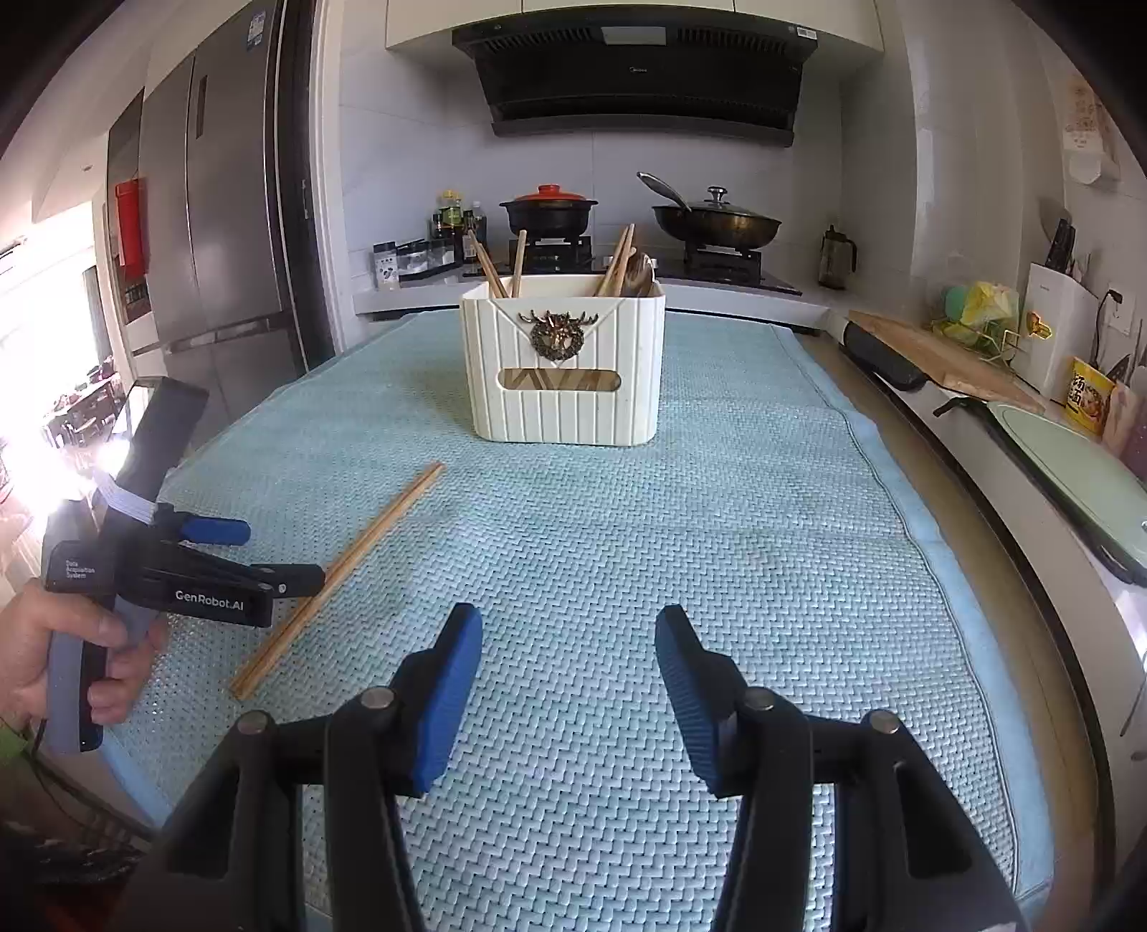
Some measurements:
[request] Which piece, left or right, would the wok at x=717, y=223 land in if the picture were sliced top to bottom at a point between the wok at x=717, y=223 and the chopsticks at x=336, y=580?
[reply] right
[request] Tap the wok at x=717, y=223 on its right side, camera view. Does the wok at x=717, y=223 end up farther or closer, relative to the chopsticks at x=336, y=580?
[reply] closer
